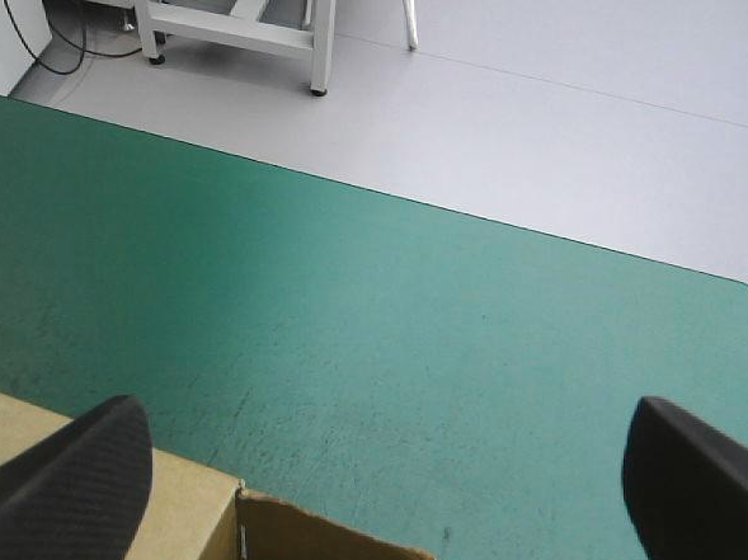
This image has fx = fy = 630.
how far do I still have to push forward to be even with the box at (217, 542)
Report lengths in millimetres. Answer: I'd say 139 millimetres.
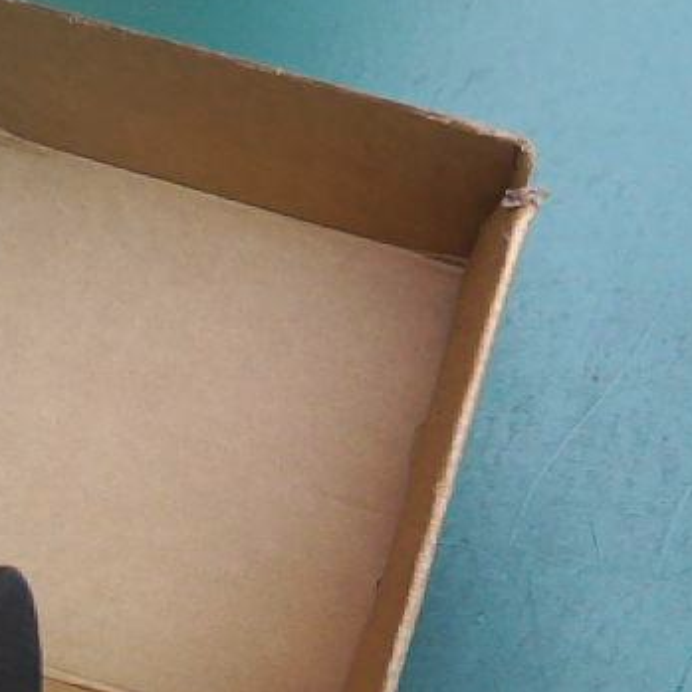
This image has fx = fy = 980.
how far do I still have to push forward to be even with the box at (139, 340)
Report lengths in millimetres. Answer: I'd say 229 millimetres.
